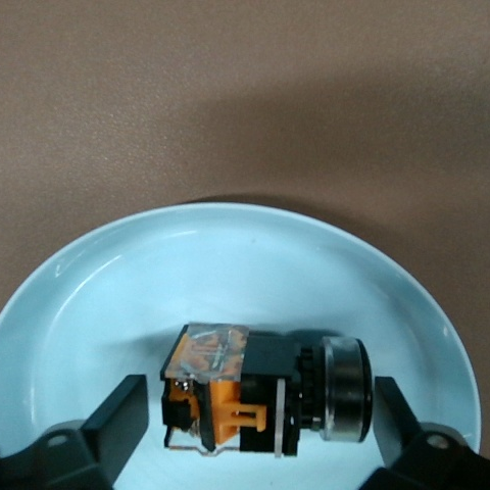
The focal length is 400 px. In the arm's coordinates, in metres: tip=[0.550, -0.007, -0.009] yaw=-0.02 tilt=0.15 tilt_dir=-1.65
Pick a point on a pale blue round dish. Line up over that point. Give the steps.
Pale blue round dish: at (79, 306)
Spot straight below the gripper: (260, 398)
Error right in the picture ~ -0.065 m
Error up in the picture ~ 0.046 m
Picture right, in the arm's axes = (cos(yaw), sin(yaw)) = (cos(-0.02), sin(-0.02)) = (1.000, -0.020)
Picture up, in the arm's axes = (-sin(yaw), cos(yaw)) = (0.020, 1.000)
Move = error right * picture right + error up * picture up = -0.065 * (1.000, -0.020) + 0.046 * (0.020, 1.000) = (-0.064, 0.047) m
Goal = tip + move = (0.550, -0.007) + (-0.064, 0.047) = (0.486, 0.040) m
Distance to move = sqrt((-0.064)**2 + 0.047**2) = 0.079 m
Lined up already (within 0.02 m)? 0.079 >= 0.02, so no
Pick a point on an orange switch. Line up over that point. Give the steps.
Orange switch: at (262, 393)
Spot straight below the gripper: (260, 398)
Error right in the picture ~ 0.004 m
Error up in the picture ~ 0.028 m
Picture right, in the arm's axes = (cos(yaw), sin(yaw)) = (cos(-0.02), sin(-0.02)) = (1.000, -0.020)
Picture up, in the arm's axes = (-sin(yaw), cos(yaw)) = (0.020, 1.000)
Move = error right * picture right + error up * picture up = 0.004 * (1.000, -0.020) + 0.028 * (0.020, 1.000) = (0.005, 0.028) m
Goal = tip + move = (0.550, -0.007) + (0.005, 0.028) = (0.555, 0.021) m
Distance to move = sqrt(0.005**2 + 0.028**2) = 0.028 m
Lined up already (within 0.02 m)? 0.028 >= 0.02, so no
